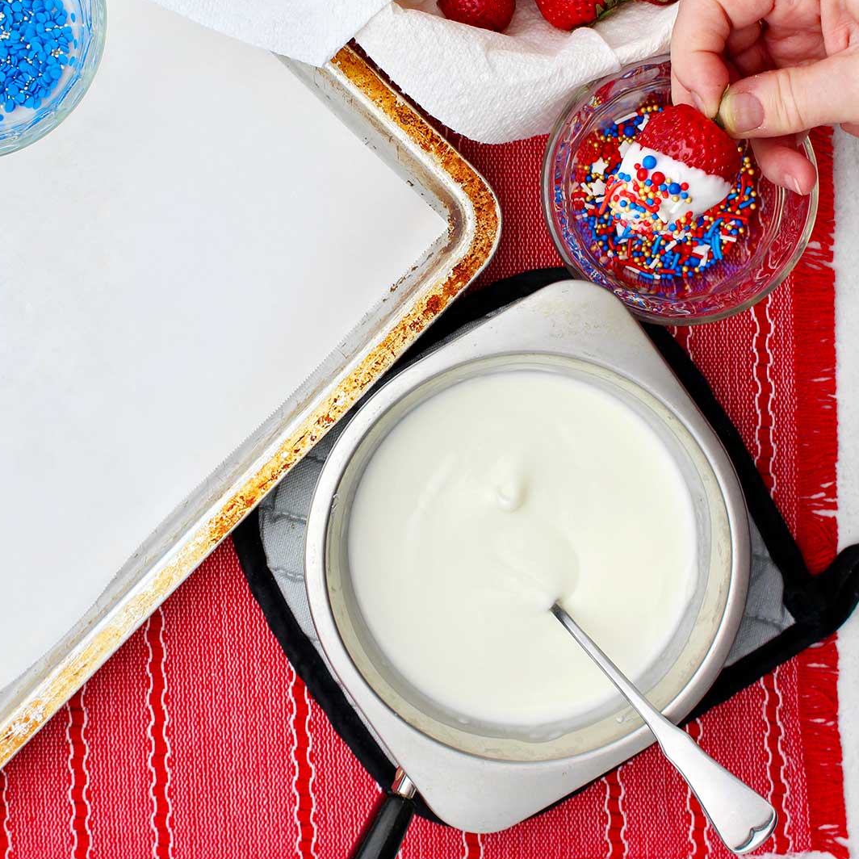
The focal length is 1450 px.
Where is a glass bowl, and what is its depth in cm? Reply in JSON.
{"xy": [711, 284], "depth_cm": 53.0}
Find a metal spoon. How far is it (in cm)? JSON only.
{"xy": [691, 762], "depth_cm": 45.2}
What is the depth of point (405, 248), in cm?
53.8
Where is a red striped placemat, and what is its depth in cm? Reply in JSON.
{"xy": [210, 649], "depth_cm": 56.2}
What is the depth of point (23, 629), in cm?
54.6
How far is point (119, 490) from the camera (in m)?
0.543
